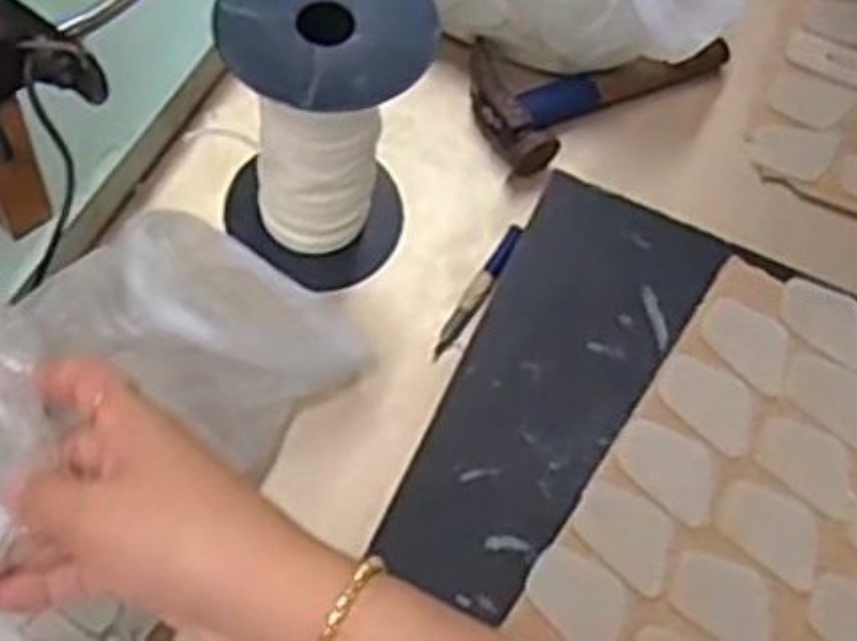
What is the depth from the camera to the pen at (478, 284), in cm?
62.3
